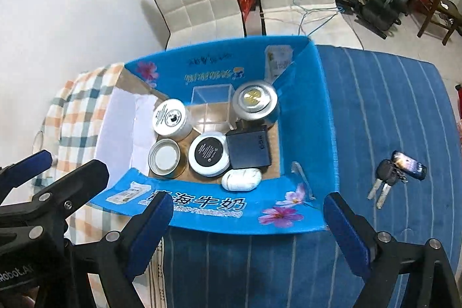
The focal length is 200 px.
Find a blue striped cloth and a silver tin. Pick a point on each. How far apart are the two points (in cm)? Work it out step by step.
Blue striped cloth: at (228, 286), depth ≈ 26.0 cm
Silver tin: at (255, 101), depth ≈ 29.0 cm
Gap across the image ≈ 29.4 cm
Depth gap = 29.0 - 26.0 = 3.0 cm
Total distance = sqrt(gap across the image^2 + depth gap^2) = sqrt(29.4^2 + 3.0^2) = 29.6 cm
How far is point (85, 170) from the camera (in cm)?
8.2
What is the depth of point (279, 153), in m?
0.313
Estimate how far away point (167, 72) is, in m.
0.324
